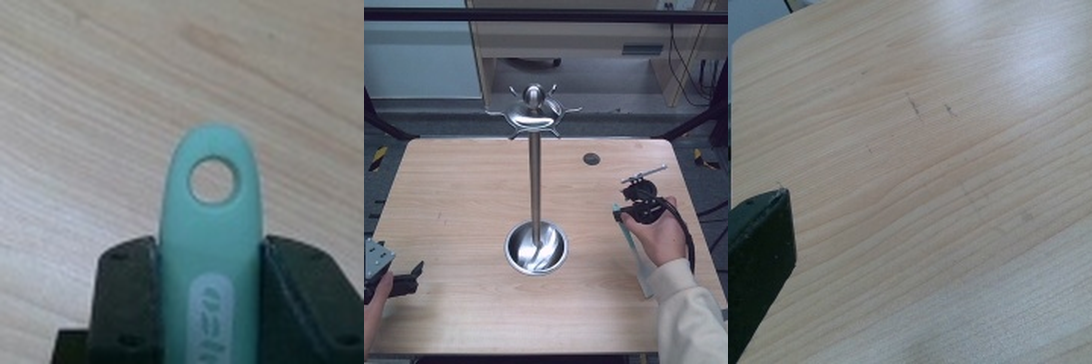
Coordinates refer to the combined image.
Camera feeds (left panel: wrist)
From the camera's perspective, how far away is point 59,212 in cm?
20.8

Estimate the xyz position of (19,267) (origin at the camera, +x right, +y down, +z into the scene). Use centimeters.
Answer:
(-5.0, 2.7, 20.2)

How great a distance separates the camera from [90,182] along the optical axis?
0.21 m

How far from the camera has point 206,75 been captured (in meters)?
0.23

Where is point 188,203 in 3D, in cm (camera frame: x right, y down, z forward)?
(0.1, 0.3, 10.0)

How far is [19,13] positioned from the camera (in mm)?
235

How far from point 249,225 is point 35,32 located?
156 mm

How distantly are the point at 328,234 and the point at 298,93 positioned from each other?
4.8 cm

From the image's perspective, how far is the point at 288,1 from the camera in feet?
0.77

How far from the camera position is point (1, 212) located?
209 mm

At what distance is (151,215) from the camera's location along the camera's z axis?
208 mm

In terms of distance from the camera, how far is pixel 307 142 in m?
0.22

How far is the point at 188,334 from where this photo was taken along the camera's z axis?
10.1cm

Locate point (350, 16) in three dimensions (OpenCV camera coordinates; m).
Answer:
(0.056, -0.055, 0.232)
